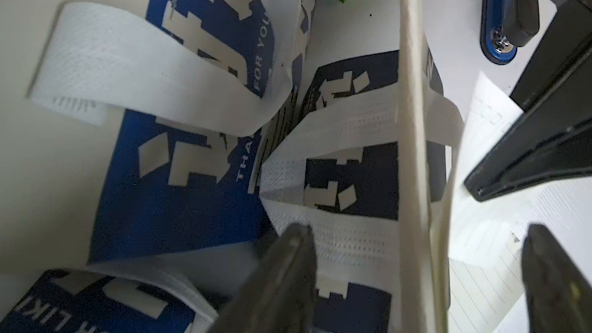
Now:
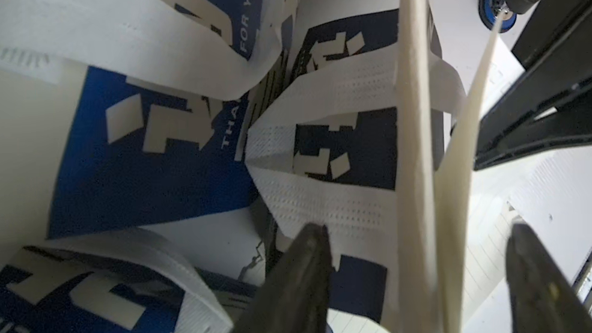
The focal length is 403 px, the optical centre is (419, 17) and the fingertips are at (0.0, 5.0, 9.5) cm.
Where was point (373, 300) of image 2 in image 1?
[378, 324]
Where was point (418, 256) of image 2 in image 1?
[413, 273]
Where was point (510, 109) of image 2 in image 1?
[511, 148]
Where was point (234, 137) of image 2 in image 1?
[247, 170]
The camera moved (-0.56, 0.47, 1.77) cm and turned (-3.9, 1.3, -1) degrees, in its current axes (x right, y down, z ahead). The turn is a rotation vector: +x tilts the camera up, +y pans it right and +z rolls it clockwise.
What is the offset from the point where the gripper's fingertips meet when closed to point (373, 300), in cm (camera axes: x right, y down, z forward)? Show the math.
Match in image 1: (378, 324)
Lens distortion: small, but non-square pixels can throw off triangulation
Depth by eye ≈ 15.7 cm
Right of the camera ≈ -1.8 cm
Down from the camera ≈ 10.3 cm
Offset = (right, down, depth) - fingertips = (-1.8, 10.3, 15.7) - (0.0, 5.0, 9.5) = (-1.8, 5.3, 6.2) cm
Between the fingers? no
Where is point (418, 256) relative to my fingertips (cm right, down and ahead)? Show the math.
Match in image 1: (413, 273)
Lens distortion: small
Without the rotation = (413, 273) rotated by (3.9, -1.3, 1) degrees = (400, 236)
Disparity in y = 236 - 256 = -20 px
Pixels from centre = 236 - 17 = 219 px
Depth = (focal length · move down - pixels from centre · move ahead) / disparity = (403 · 0.47 - 219 · 1.77) / (-20) = (189.41 - 387.63) / (-20) = -198.22 / (-20) = 9.9 cm
Right of the camera ≈ 0.0 cm
Down from the camera ≈ 5.5 cm
Offset = (right, down, depth) - fingertips = (0.0, 5.5, 9.9) - (0.0, 5.0, 9.5) = (0.0, 0.5, 0.4) cm
Between the fingers? yes
